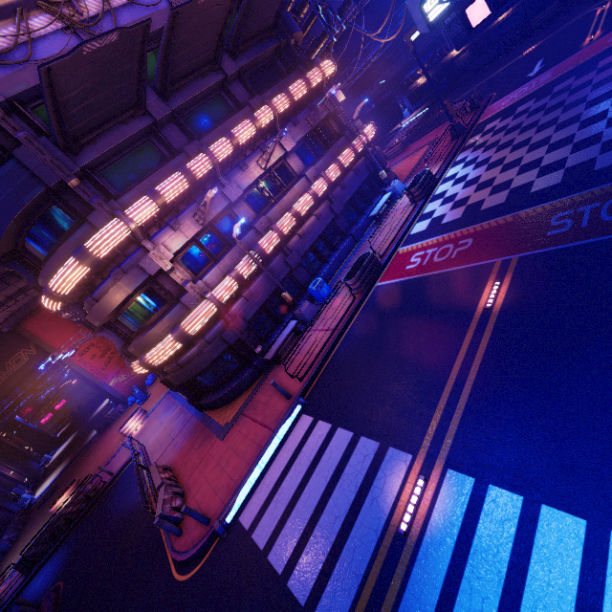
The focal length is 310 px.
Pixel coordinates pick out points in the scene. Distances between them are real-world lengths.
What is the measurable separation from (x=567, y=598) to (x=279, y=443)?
8.15 metres

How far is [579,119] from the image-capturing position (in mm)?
12906

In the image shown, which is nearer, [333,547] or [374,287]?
[333,547]

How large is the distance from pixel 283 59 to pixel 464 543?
947 inches

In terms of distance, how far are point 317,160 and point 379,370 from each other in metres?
14.7

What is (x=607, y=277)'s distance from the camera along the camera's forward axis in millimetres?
7117

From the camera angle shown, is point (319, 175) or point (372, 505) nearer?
point (372, 505)

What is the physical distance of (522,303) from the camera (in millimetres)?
8203

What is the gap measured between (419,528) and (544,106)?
20.7 meters

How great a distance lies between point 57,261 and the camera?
40.6ft

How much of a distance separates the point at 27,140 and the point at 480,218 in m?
17.6

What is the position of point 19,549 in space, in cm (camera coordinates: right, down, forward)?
(-2112, 1794, 2256)

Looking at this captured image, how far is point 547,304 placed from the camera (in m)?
7.68

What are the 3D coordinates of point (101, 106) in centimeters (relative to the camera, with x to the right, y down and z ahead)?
(-790, -772, 1184)

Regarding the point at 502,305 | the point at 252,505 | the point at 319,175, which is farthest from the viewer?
the point at 319,175

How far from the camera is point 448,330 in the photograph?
933 centimetres

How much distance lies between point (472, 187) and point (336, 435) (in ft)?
44.0

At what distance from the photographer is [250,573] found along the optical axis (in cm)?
798

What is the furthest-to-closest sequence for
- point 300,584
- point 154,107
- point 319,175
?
point 319,175 → point 154,107 → point 300,584

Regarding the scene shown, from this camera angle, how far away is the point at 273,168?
17.8 metres

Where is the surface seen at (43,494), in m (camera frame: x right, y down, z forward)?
(-25.81, 18.57, 30.09)

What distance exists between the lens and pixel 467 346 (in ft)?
27.7

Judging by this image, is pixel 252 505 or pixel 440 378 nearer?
pixel 440 378
